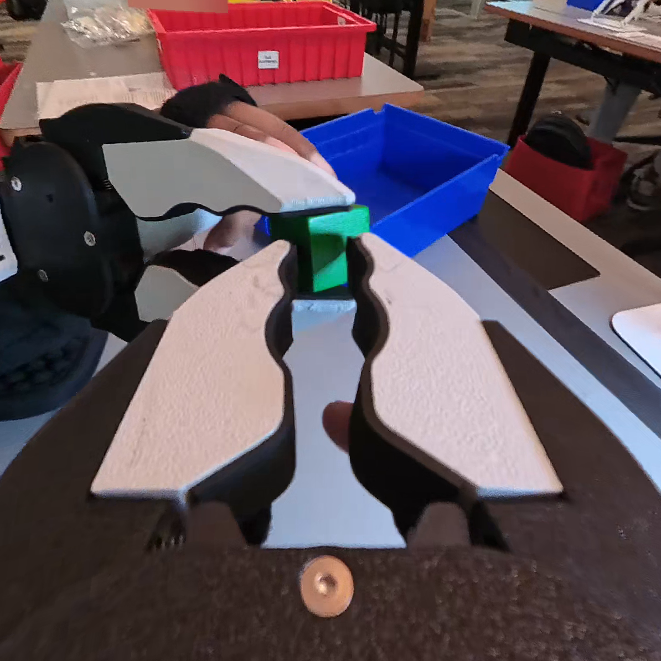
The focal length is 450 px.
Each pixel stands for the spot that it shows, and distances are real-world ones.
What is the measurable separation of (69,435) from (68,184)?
0.419ft

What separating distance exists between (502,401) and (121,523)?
0.199ft

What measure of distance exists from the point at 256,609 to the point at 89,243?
16.1 cm

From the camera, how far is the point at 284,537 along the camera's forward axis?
33.0cm

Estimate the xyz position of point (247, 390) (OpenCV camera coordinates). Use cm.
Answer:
(-1.5, 1.0, 8.0)

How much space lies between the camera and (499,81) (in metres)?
3.39

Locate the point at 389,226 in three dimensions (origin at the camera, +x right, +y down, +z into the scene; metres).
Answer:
(0.060, -0.109, 0.443)

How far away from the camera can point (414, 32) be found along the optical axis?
298.9 centimetres

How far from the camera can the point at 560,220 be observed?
24.80 inches

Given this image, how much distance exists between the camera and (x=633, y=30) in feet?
5.15

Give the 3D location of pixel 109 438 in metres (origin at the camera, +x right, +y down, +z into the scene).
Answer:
(-0.035, 0.016, 0.072)

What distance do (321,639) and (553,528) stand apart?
0.108 ft

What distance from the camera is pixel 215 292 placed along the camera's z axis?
10.3 centimetres

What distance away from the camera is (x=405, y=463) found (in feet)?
0.23

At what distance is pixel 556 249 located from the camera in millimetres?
578

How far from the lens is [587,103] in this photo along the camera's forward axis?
309.6 cm
